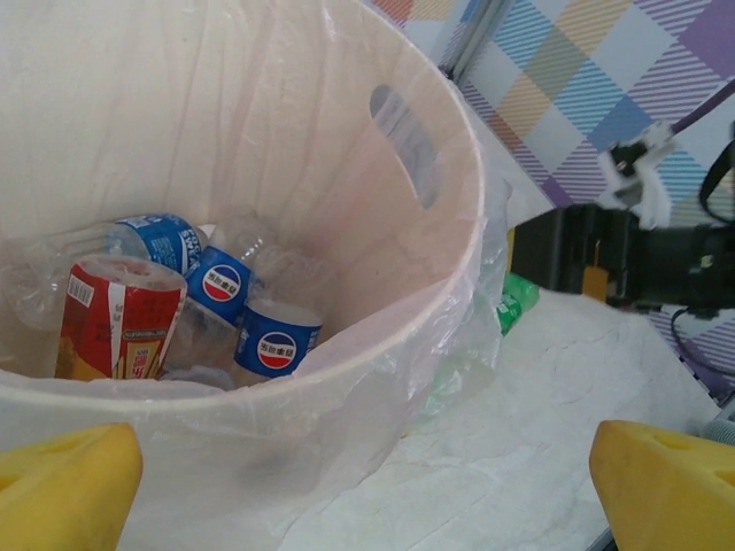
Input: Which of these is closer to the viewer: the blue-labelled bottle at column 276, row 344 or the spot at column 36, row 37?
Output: spot at column 36, row 37
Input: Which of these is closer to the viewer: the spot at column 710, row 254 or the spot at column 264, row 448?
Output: spot at column 264, row 448
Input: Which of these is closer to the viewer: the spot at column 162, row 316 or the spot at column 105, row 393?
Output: spot at column 105, row 393
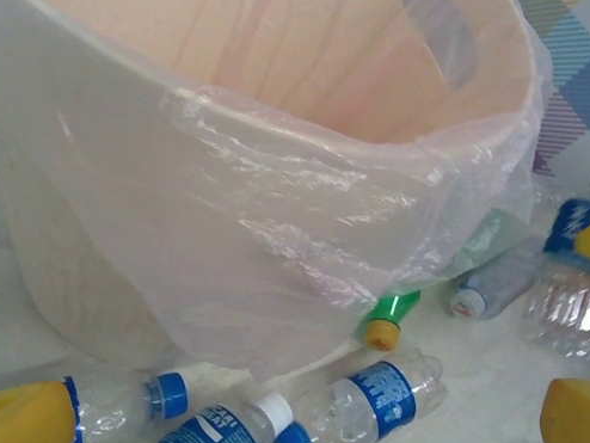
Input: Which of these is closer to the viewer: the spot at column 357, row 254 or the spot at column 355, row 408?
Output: spot at column 357, row 254
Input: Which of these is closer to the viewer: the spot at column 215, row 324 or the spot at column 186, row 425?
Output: spot at column 215, row 324
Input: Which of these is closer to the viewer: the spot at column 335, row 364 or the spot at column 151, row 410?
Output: spot at column 151, row 410
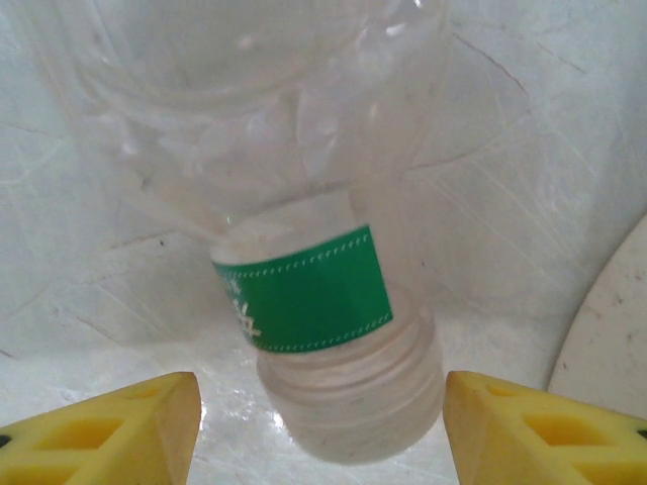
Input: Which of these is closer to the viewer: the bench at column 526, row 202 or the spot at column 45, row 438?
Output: spot at column 45, row 438
